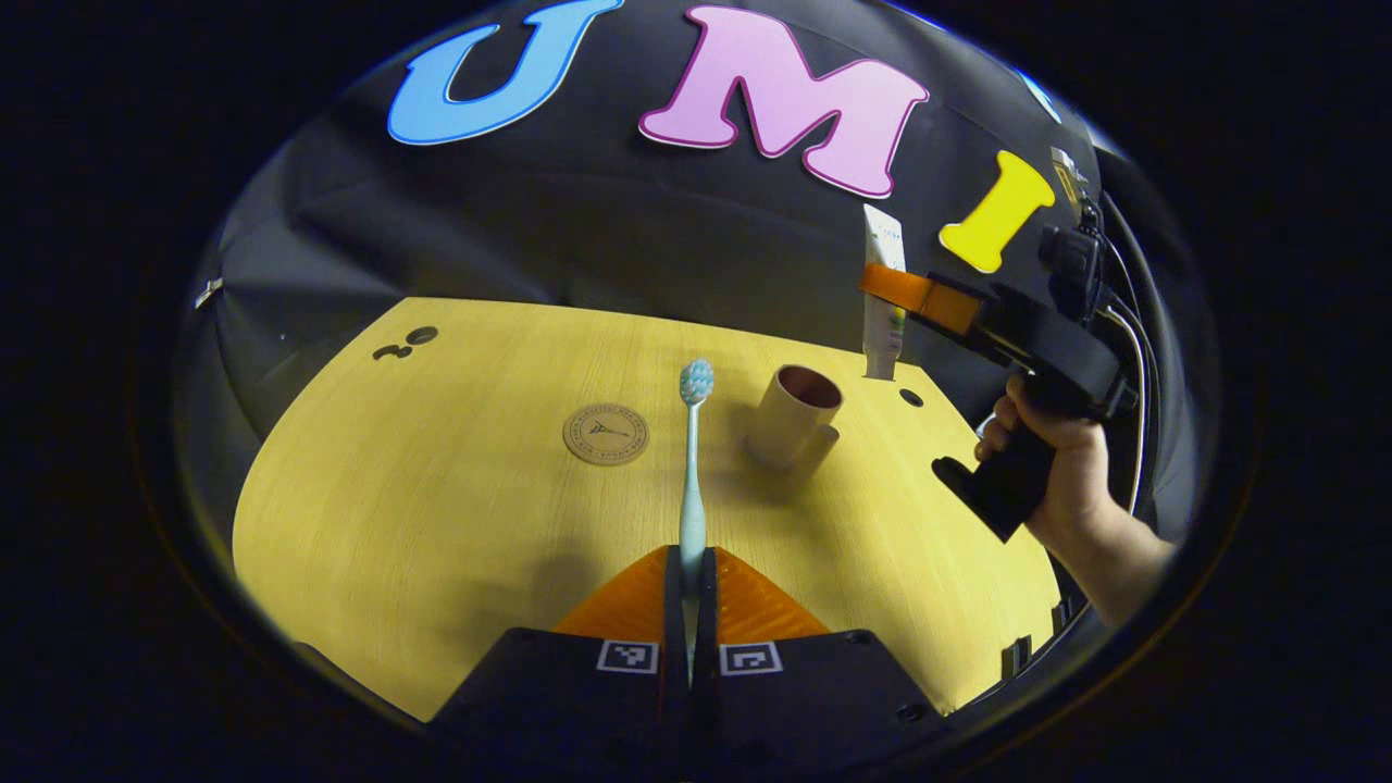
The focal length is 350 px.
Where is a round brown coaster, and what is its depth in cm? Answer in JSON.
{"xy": [606, 431], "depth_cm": 36.5}
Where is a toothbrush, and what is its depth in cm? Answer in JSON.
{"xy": [698, 376], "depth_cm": 16.0}
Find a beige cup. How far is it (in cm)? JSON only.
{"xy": [790, 427], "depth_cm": 32.8}
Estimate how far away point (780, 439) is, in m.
0.34
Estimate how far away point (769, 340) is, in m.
0.61
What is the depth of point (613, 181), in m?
0.36
